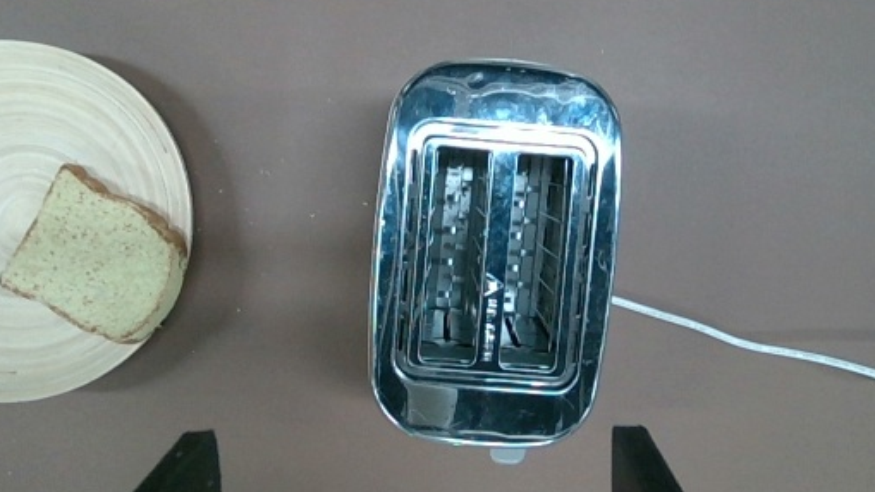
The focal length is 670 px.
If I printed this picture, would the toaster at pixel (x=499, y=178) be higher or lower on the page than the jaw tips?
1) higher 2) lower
1) higher
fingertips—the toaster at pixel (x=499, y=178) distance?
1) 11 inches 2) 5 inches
1) 11 inches
